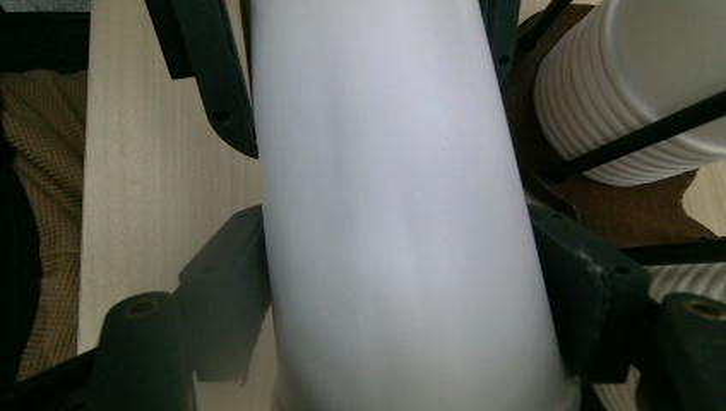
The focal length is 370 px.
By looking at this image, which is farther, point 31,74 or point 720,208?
point 31,74

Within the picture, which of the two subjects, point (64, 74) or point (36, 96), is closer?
point (36, 96)

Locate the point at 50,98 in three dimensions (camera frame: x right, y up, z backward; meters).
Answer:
(-0.206, 0.071, -0.244)

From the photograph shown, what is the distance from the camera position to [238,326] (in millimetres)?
64

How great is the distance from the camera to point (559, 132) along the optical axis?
15.5 cm

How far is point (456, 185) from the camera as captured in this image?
57mm

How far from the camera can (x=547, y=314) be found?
0.206 ft

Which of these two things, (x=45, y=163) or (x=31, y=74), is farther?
(x=31, y=74)

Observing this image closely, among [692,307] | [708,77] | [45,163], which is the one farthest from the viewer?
[45,163]

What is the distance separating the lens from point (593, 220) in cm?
15.8

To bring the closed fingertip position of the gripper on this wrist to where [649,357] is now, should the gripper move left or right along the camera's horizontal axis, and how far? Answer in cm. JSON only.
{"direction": "right", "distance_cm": 3.7}

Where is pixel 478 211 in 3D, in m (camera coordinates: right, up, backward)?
(0.018, -0.001, -0.058)

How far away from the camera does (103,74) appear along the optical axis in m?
0.15

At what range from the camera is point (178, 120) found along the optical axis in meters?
0.15

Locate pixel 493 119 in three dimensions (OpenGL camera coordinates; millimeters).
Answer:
(23, 15, -64)

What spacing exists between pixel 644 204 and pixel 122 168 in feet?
0.73

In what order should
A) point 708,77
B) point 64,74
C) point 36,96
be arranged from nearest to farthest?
1. point 708,77
2. point 36,96
3. point 64,74

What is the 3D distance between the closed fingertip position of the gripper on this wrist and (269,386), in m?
0.08

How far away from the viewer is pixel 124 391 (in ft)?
0.13

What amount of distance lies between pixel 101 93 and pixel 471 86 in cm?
15.8

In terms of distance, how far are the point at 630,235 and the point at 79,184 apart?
0.973ft

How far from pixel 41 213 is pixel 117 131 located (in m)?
0.11

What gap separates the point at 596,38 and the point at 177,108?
166 mm

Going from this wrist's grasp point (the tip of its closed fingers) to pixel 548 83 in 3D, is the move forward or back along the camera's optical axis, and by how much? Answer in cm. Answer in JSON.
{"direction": "forward", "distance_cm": 4.5}

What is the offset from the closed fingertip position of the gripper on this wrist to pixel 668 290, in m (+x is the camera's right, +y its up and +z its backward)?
(0.091, -0.019, -0.007)

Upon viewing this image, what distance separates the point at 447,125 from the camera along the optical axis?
0.191ft
